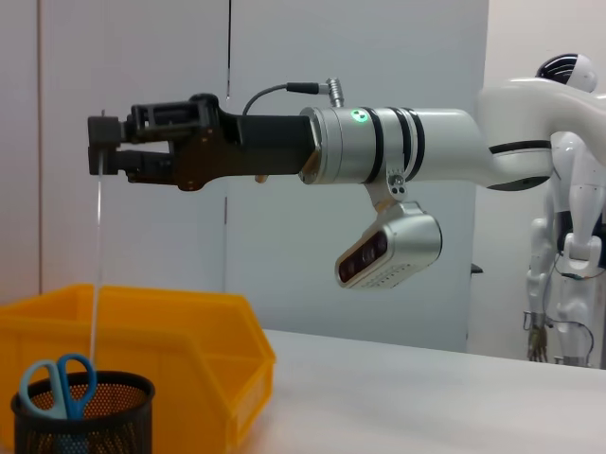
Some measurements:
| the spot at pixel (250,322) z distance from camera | 559 mm |
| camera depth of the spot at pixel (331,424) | 561 mm |
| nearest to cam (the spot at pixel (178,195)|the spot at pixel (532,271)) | the spot at pixel (178,195) |
